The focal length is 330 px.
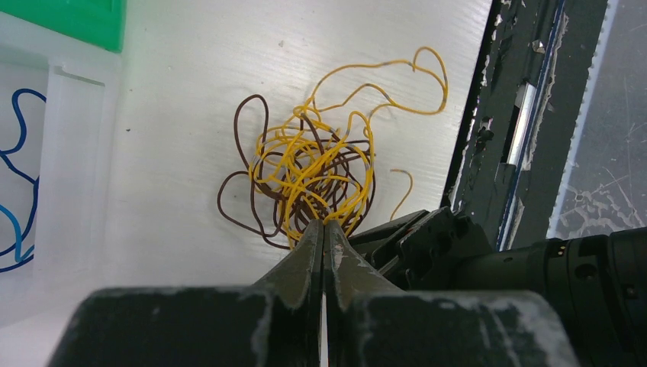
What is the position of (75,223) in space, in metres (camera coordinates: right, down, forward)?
(-0.118, 0.018, 0.152)

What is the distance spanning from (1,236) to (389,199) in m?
0.228

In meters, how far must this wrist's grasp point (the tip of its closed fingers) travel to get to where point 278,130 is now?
0.089

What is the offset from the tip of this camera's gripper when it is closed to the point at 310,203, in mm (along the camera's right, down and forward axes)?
(-10, -6, 65)

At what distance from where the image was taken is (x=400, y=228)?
0.163m

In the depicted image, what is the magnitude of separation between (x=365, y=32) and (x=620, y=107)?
0.276m

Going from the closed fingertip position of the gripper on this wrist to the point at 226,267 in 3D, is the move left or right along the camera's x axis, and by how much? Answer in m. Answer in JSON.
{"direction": "left", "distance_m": 0.065}

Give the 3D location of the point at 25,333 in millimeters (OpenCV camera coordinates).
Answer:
(-169, 83, 183)

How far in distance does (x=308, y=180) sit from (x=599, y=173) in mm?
298

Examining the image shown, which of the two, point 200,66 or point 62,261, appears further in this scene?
point 200,66

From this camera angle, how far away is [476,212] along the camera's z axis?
27.8cm

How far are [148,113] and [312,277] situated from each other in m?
0.158

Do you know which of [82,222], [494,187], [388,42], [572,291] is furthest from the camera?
[494,187]

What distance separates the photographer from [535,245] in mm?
128

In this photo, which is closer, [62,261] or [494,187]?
[62,261]

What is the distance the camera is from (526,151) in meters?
0.284

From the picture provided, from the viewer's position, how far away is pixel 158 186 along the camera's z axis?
19.5 cm

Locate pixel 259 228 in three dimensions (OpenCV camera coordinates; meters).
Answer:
(-0.046, 0.030, 0.219)

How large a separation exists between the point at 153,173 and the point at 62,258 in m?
0.062

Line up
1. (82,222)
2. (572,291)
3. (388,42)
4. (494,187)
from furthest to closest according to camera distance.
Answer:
(494,187) > (388,42) > (82,222) > (572,291)

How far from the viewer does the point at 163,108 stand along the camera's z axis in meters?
0.191

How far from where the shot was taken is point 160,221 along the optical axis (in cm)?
19.8

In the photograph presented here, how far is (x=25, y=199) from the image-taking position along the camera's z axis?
0.170 meters

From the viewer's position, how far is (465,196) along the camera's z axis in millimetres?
272

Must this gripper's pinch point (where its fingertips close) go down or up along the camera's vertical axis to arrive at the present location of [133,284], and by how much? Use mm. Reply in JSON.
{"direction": "down", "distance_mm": 42}

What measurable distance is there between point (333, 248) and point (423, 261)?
5.3cm

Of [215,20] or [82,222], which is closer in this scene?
[82,222]
